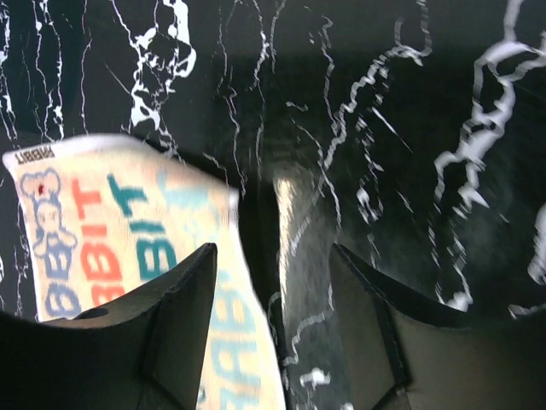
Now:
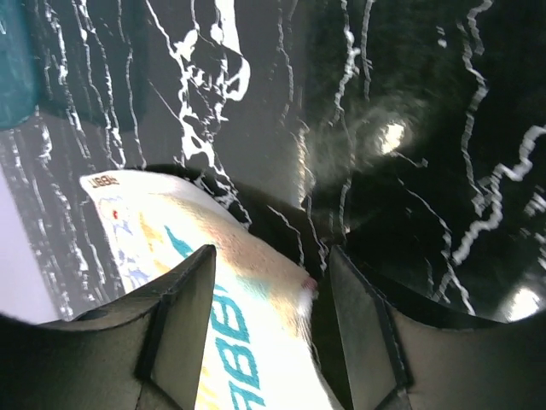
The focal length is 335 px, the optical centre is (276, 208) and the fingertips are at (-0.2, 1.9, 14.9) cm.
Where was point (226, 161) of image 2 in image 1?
[170, 124]
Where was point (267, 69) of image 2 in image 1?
[209, 55]
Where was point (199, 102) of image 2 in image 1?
[151, 79]
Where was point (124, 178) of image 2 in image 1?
[61, 148]
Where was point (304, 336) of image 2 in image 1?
[233, 221]
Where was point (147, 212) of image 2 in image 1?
[84, 176]
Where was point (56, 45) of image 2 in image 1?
[2, 33]
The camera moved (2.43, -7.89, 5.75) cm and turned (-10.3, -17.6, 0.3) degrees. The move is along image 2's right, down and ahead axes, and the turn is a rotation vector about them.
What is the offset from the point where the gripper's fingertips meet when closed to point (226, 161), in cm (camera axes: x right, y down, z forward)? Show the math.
Match in image 1: (170, 124)
Lens distortion: small
Corrected for the turn = (170, 124) rotated by (10.3, 17.6, -0.3) degrees = (273, 62)
Disparity in y = 62 - 161 = -99 px
Pixels from centre = 62 - 208 = -146 px
Depth = (focal length * move down - pixels from centre * move ahead) / disparity = (335 * (-7.89) - (-146) * 5.75) / (-99) = (-2643.15 - (-839.5)) / (-99) = -1803.65 / (-99) = 18.2 cm
Right of the camera = (x - centre x) * depth / focal length = (226 - 276) * 18.2 / 335 = -2.7 cm
Down from the camera = (y - centre y) * depth / focal length = (161 - 208) * 18.2 / 335 = -2.6 cm
Offset = (right, down, depth) - fingertips = (-2.7, -2.6, 18.2) - (-0.2, 1.9, 14.9) = (-2.5, -4.5, 3.3) cm
Would closing now pinch that exact spot? no
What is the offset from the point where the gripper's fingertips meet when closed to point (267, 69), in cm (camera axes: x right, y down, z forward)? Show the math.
Match in image 1: (209, 55)
Lens distortion: small
Corrected for the turn = (209, 55) rotated by (10.3, 17.6, -0.3) degrees = (311, -22)
Disparity in y = -22 - 69 = -91 px
Pixels from centre = -22 - 208 = -230 px
Depth = (focal length * move down - pixels from centre * move ahead) / disparity = (335 * (-7.89) - (-230) * 5.75) / (-91) = (-2643.15 - (-1322.5)) / (-91) = -1320.65 / (-91) = 14.5 cm
Right of the camera = (x - centre x) * depth / focal length = (267 - 276) * 14.5 / 335 = -0.4 cm
Down from the camera = (y - centre y) * depth / focal length = (69 - 208) * 14.5 / 335 = -6.0 cm
Offset = (right, down, depth) - fingertips = (-0.4, -6.0, 14.5) - (-0.2, 1.9, 14.9) = (-0.2, -7.9, -0.4) cm
Would closing now pinch that exact spot? no
